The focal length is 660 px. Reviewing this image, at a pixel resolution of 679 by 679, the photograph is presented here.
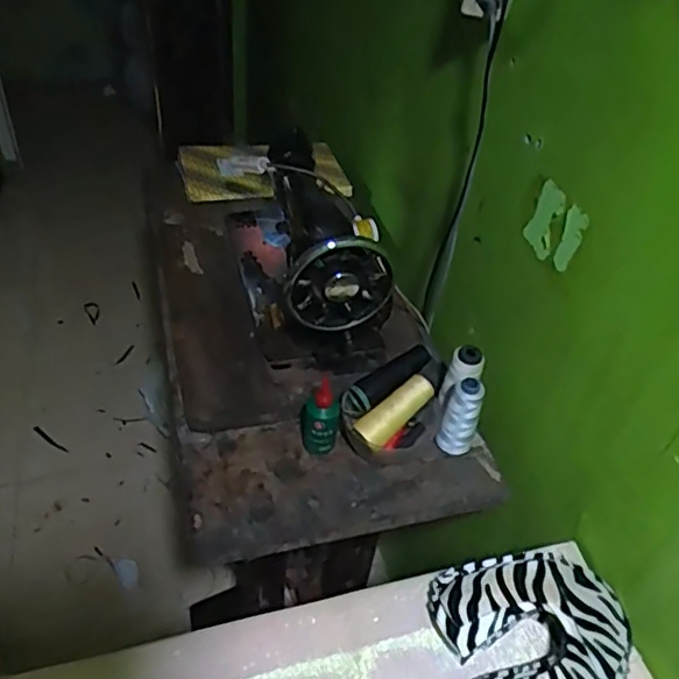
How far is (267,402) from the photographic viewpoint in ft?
2.968

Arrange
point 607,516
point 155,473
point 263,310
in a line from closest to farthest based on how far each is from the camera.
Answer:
point 607,516 → point 263,310 → point 155,473

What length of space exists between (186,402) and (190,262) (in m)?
0.253

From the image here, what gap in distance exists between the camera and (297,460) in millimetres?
829

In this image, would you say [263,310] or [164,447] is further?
[164,447]

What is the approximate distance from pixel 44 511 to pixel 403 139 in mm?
1219

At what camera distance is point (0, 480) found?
169.2 centimetres

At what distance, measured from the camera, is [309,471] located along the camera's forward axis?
2.710ft

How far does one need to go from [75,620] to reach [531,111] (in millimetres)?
1398

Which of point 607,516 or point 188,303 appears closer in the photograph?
point 607,516

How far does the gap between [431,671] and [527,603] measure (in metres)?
0.114

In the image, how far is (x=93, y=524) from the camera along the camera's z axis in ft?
5.220

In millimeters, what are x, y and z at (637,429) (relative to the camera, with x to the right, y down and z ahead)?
(298, 90, 657)

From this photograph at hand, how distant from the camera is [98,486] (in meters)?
1.669

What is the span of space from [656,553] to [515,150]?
18.73 inches

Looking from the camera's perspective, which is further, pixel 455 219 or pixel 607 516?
pixel 455 219

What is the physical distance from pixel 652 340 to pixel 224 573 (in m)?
1.159

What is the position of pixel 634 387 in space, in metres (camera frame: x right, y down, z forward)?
(0.295, 0.048, 0.657)

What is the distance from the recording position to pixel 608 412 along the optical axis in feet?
2.300

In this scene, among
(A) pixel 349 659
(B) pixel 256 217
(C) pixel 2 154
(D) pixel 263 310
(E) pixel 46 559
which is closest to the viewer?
(A) pixel 349 659

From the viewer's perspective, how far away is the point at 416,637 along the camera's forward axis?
65.9 cm

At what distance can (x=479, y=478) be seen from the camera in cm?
83.4

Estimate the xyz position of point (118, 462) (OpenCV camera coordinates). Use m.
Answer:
(-0.581, 0.324, 1.734)
